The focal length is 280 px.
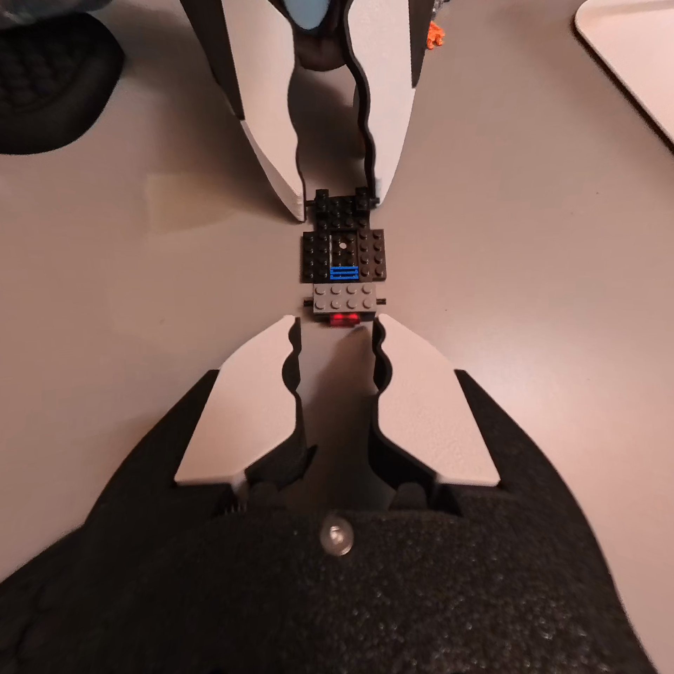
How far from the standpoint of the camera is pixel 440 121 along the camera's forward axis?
0.19 metres

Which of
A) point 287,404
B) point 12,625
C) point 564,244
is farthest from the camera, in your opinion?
point 564,244

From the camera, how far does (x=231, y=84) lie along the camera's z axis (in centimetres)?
12.4

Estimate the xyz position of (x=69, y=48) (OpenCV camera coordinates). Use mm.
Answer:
(-188, -203, 199)

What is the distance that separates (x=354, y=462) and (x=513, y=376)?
93 millimetres

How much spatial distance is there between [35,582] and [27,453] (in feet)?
0.21

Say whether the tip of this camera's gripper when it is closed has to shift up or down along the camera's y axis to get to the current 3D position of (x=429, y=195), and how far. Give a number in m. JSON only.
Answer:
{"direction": "up", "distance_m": 0.081}

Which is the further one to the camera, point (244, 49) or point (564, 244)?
point (564, 244)

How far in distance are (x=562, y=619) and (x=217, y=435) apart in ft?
0.23

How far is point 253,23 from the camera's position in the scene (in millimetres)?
114

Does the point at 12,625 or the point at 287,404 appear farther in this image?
the point at 12,625

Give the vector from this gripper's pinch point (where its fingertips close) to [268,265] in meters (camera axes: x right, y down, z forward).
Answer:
(-0.041, -0.035, 0.026)

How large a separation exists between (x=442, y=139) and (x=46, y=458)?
298mm

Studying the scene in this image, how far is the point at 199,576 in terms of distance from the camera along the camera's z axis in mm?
45

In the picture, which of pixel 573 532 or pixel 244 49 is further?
pixel 244 49

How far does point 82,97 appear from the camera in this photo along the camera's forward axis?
0.20m

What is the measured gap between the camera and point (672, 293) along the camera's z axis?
0.513 ft

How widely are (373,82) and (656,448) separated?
0.22 metres

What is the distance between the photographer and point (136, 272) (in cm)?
17.2

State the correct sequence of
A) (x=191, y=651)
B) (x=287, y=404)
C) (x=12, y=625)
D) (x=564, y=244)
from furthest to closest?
(x=564, y=244)
(x=12, y=625)
(x=287, y=404)
(x=191, y=651)

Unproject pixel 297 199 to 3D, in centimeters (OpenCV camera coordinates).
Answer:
(-2.2, -7.7, 15.8)

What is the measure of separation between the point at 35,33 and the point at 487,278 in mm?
355

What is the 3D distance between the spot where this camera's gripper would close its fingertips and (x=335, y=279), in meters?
0.03

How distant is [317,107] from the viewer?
0.20m

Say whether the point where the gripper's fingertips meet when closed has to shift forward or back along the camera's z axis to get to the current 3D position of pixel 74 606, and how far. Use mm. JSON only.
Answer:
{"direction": "back", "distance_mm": 100}

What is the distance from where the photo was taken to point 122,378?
0.508 feet

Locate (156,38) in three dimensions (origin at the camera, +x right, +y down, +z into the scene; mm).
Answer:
(-145, -240, 227)
